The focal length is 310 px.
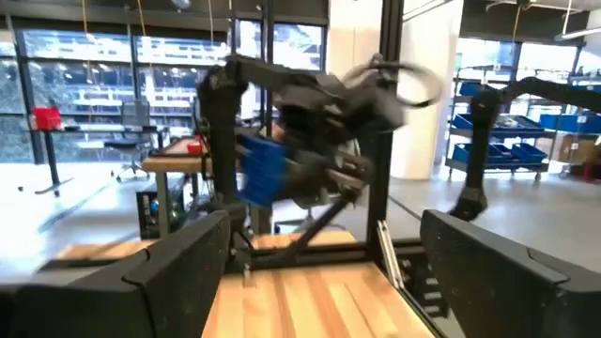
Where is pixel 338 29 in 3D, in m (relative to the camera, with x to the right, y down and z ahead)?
(0.489, -1.931, 4.111)

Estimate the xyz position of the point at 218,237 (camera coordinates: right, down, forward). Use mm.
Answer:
(-26, 20, 93)

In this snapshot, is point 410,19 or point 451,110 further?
point 451,110

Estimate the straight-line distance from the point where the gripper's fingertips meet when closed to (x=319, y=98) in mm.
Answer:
256

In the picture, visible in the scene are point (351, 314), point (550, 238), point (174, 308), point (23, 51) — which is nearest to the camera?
point (174, 308)

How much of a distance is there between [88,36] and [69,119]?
1136 millimetres

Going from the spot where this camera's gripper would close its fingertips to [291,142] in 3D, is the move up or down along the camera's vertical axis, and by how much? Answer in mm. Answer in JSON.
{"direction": "up", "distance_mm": 54}

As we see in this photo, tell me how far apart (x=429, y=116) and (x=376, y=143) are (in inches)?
150.67

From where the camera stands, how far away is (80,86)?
403.0 centimetres

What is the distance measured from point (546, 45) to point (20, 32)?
756.1 centimetres

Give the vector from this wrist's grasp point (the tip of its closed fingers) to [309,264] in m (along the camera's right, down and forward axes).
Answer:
(0.006, 0.200, 0.609)

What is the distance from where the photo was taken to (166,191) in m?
1.942

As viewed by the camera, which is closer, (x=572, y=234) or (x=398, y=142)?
(x=572, y=234)

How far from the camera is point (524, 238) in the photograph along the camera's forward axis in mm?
2839

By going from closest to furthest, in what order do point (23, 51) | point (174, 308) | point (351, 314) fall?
1. point (174, 308)
2. point (351, 314)
3. point (23, 51)

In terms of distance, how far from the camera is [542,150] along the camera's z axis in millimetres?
4962

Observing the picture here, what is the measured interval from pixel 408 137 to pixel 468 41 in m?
1.991

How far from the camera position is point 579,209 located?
3625 millimetres

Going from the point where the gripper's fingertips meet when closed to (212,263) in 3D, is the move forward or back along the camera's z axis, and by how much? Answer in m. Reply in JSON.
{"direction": "back", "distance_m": 0.020}

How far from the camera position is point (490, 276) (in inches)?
2.89

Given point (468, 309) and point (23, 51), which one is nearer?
point (468, 309)

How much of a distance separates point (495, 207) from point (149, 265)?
4.274 m

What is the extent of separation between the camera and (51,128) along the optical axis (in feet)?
11.429

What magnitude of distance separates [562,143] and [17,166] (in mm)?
8144

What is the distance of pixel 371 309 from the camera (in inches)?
22.76

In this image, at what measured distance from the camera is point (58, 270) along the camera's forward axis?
1.874 feet

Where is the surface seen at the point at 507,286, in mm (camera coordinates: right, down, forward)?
(47, 26, 69)
